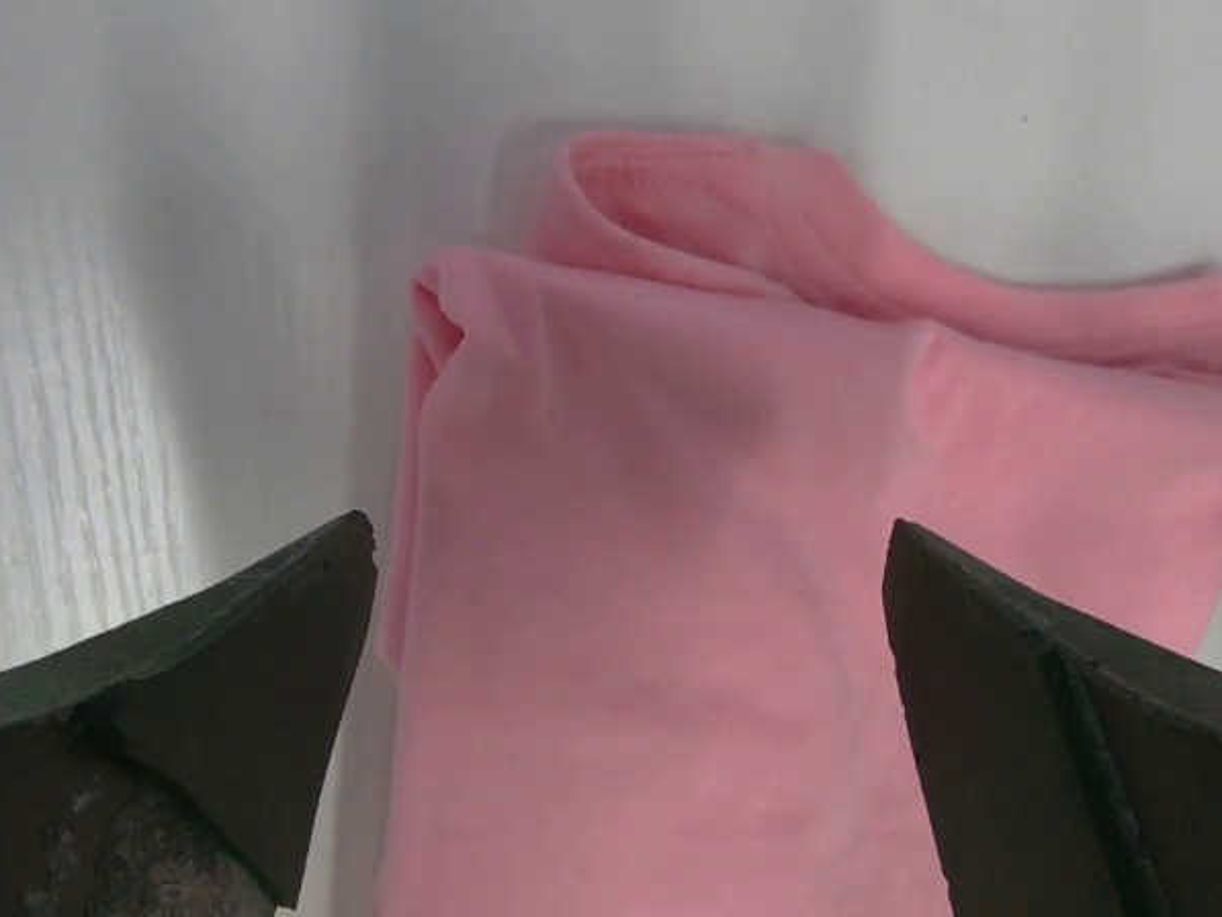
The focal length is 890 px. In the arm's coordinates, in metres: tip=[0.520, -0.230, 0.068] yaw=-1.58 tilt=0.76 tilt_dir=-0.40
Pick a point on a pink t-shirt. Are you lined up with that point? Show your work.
Pink t-shirt: at (723, 385)
Spot straight below the gripper: (571, 489)
Error right in the picture ≈ 0.031 m
Error up in the picture ≈ 0.020 m
Picture right, in the arm's axes = (cos(yaw), sin(yaw)) = (cos(-1.58), sin(-1.58)) = (-0.009, -1.000)
Picture up, in the arm's axes = (-sin(yaw), cos(yaw)) = (1.000, -0.009)
Move = error right × picture right + error up × picture up = 0.031 × (-0.009, -1.000) + 0.020 × (1.000, -0.009) = (0.020, -0.031) m
Target = tip + move = (0.520, -0.230) + (0.020, -0.031) = (0.540, -0.261) m
Length of the move = √(0.020² + (-0.031)²) = 0.037 m
Lined up (within 0.02 m)? 0.037 ≥ 0.02, so no
